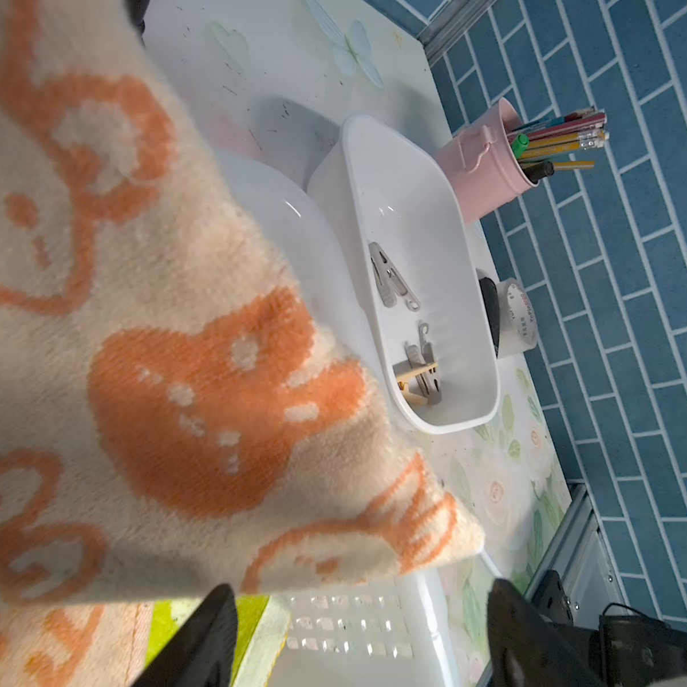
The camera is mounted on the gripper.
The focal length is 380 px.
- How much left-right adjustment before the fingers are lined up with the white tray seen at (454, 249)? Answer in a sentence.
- The lateral move that lines the hand up with the white tray is 3.6 in right.
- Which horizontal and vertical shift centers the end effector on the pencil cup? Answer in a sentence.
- The lateral and vertical move bringing the gripper in line with the pencil cup is 4.9 in right and 3.2 in up.
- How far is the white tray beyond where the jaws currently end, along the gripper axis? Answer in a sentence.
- The approach depth from the fingertips to the white tray is about 12.7 in.
